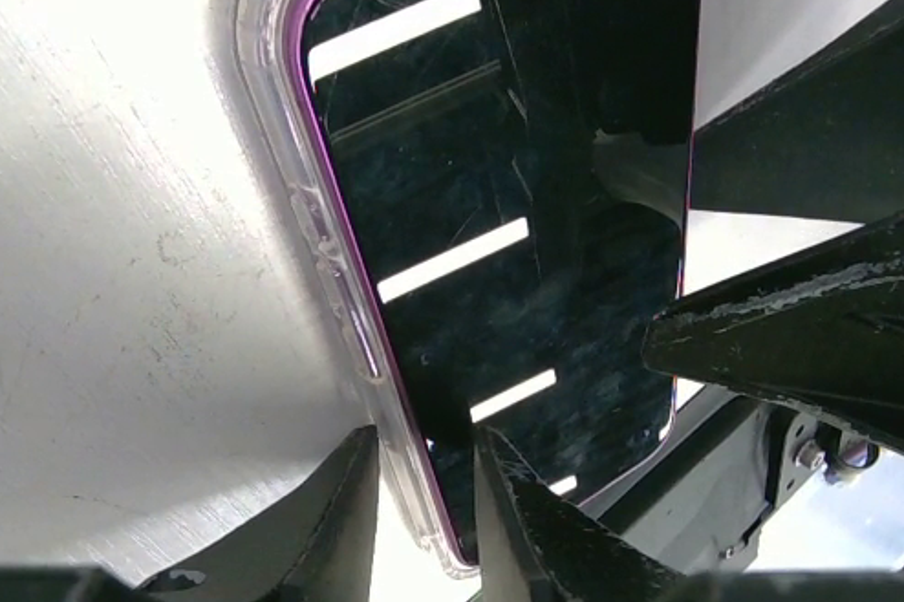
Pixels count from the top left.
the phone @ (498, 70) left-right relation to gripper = right
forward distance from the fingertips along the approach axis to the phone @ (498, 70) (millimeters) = 26
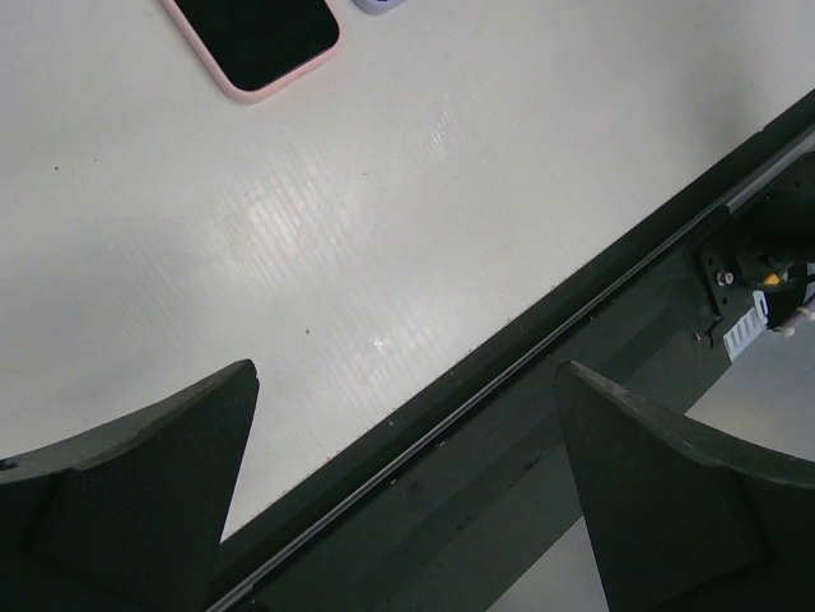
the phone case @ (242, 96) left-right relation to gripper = left
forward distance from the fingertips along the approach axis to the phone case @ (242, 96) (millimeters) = 165
